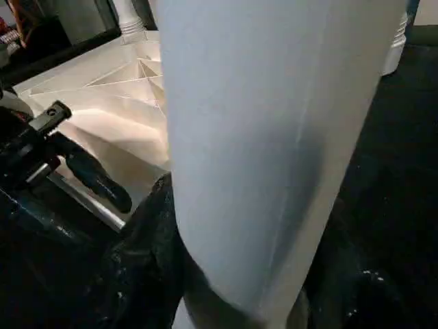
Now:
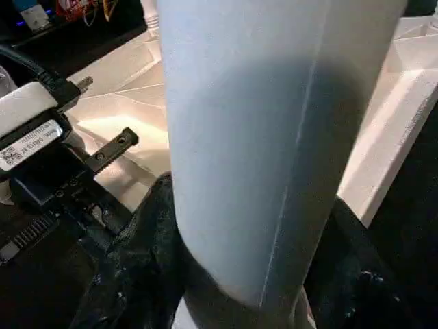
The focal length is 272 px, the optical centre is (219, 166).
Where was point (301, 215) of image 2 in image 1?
on the gripper
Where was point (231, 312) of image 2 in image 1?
on the gripper
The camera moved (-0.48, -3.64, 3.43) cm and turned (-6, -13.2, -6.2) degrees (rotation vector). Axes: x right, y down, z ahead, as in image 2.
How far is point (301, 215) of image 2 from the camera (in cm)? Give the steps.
Match in image 1: it moves with the camera, so can't triangulate
Depth ≈ 5.7 cm
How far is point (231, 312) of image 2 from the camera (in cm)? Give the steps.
Match in image 1: it moves with the camera, so can't triangulate
Depth ≈ 7.3 cm
